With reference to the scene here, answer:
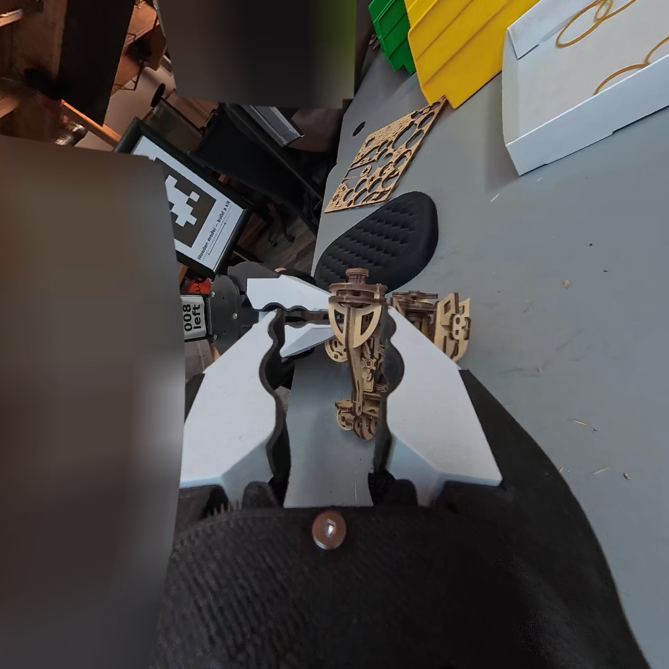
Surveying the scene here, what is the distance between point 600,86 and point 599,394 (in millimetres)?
247

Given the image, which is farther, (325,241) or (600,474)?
(325,241)

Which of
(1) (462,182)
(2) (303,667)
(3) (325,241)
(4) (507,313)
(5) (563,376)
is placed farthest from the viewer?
(3) (325,241)

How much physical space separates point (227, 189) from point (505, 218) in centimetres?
75.3

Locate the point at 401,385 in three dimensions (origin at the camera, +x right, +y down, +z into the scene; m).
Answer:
(0.021, 0.016, 0.087)

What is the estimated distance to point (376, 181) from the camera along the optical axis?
418 mm

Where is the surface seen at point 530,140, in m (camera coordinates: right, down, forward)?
(0.149, -0.147, 0.212)

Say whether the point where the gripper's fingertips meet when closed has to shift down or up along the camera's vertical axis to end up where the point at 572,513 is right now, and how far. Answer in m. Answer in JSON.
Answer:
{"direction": "down", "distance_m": 0.049}

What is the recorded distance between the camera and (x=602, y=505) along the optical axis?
5.08 inches

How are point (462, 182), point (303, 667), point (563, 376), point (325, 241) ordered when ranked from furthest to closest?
point (325, 241), point (462, 182), point (563, 376), point (303, 667)

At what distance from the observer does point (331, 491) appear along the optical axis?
243mm

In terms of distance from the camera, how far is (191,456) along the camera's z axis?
67 millimetres

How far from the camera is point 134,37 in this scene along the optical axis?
4.707 m

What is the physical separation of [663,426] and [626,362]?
3.2 centimetres

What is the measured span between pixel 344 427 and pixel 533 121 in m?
0.318

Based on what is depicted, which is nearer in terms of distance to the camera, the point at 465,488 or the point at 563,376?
the point at 465,488

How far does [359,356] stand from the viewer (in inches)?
6.46

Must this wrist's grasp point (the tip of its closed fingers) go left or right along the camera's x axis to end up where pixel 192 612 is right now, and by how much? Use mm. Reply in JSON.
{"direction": "left", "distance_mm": 19}

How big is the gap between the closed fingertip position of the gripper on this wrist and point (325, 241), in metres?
0.341

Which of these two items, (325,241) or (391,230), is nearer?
(391,230)

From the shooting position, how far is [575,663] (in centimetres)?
3.7

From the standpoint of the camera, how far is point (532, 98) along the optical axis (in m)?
0.265

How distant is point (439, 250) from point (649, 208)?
13.6 centimetres

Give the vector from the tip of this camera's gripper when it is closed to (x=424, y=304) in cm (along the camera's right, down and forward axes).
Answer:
(5.5, -0.5, 1.5)

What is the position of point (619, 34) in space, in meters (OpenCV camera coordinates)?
(0.231, -0.242, 0.227)

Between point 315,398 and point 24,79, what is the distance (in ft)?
23.261

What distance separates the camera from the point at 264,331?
0.114 meters
